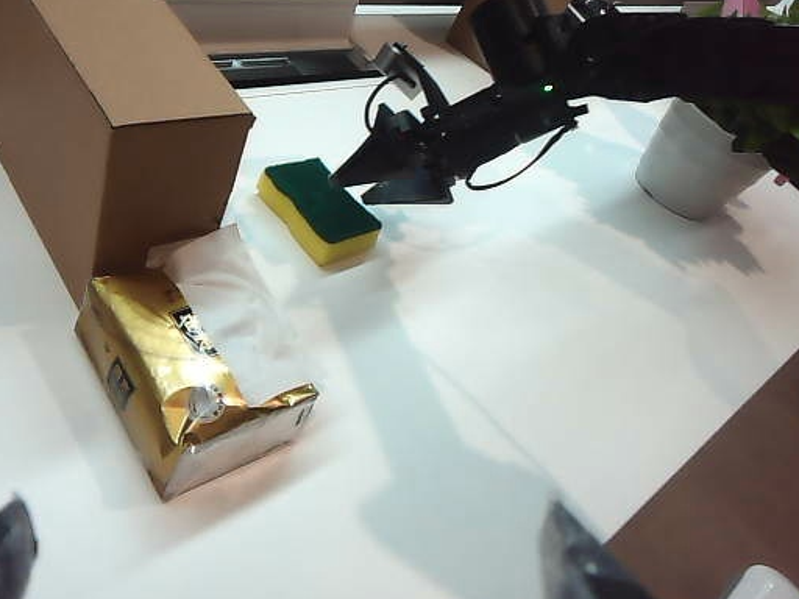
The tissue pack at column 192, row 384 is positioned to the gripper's left.
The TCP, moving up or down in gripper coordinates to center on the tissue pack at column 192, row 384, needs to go 19.4 centimetres down.
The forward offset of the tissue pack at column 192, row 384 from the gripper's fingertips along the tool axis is 25.8 centimetres.
